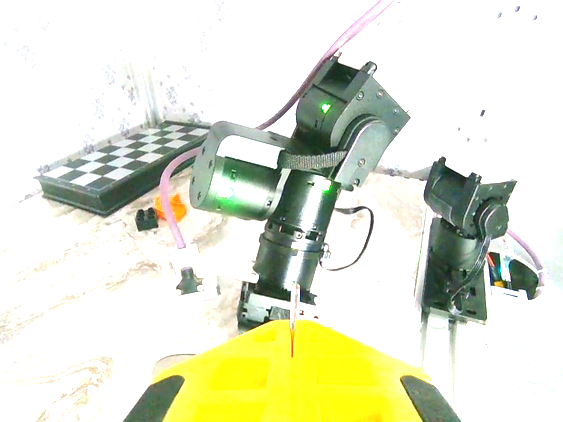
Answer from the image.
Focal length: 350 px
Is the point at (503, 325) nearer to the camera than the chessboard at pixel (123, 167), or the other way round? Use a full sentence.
In the depth comparison of the chessboard at pixel (123, 167) and the point at (503, 325), the closer one is the point at (503, 325).
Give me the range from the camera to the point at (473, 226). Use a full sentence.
The z-distance from the camera to the point at (473, 226) is 38.4 cm.
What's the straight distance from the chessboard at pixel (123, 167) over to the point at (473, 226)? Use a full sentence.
The point at (473, 226) lies at a distance from the chessboard at pixel (123, 167) of about 60.2 cm.
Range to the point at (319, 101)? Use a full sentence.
The distance from the camera to the point at (319, 101) is 27.3 cm.
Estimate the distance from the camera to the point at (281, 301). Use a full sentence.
From the viewpoint of this photo, the point at (281, 301) is 27.6 cm away.
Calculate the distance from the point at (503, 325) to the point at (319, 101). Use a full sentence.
The straight-line distance between the point at (503, 325) and the point at (319, 101) is 32.8 cm.
